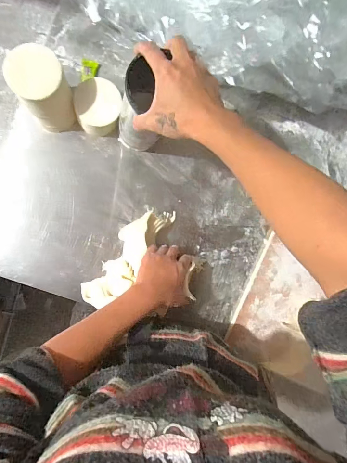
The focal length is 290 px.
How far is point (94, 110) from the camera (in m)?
0.505
